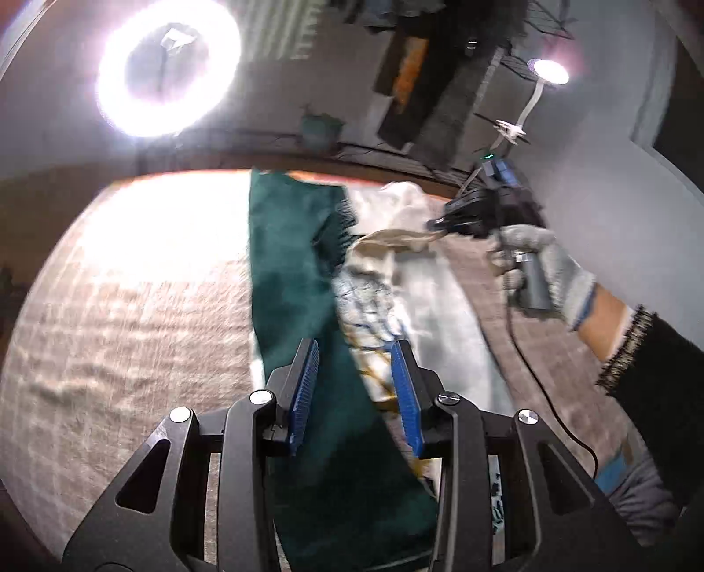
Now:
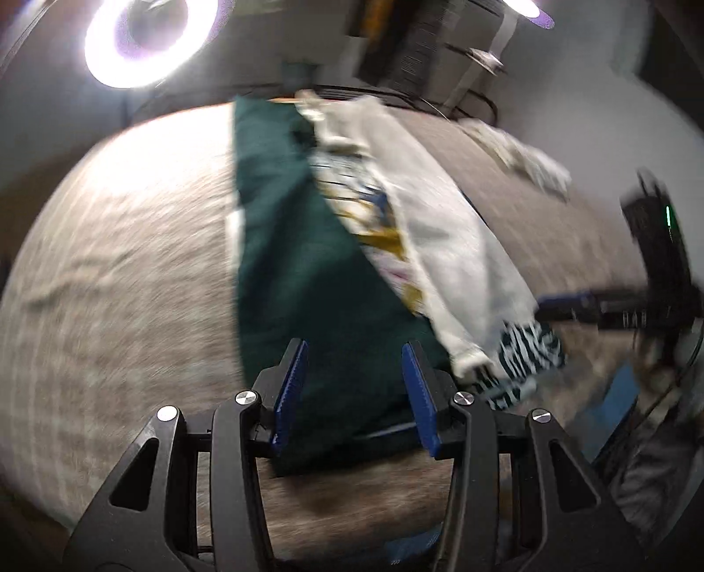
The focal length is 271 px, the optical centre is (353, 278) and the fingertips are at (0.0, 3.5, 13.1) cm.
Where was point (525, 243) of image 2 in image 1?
[530, 376]
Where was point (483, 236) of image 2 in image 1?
[490, 378]
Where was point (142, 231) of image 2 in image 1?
[159, 354]
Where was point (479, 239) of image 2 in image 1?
[485, 381]
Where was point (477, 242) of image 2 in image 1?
[483, 385]
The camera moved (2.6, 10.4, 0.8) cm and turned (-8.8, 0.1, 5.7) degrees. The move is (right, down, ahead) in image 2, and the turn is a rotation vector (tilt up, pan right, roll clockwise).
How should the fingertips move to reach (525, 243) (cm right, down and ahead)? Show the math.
In image 1: (530, 376)
Lens distortion: too large to triangulate
Estimated depth ≈ 27.7 cm
Right of the camera ≈ 20.8 cm
Down from the camera ≈ -4.1 cm
From the fingertips = (right, down, depth) − fingertips = (20.8, -4.1, 27.7) − (0.0, 3.5, 13.1) = (20.8, -7.6, 14.6) cm
If I closed now, would that point be between the fingertips? no
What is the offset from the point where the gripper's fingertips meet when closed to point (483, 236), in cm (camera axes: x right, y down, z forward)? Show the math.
In image 1: (490, 378)
Lens distortion: too large to triangulate
Estimated depth ≈ 24.9 cm
Right of the camera ≈ 13.2 cm
Down from the camera ≈ -4.2 cm
From the fingertips = (right, down, depth) − fingertips = (13.2, -4.2, 24.9) − (0.0, 3.5, 13.1) = (13.2, -7.7, 11.8) cm
If I closed now, would that point be between the fingertips? no
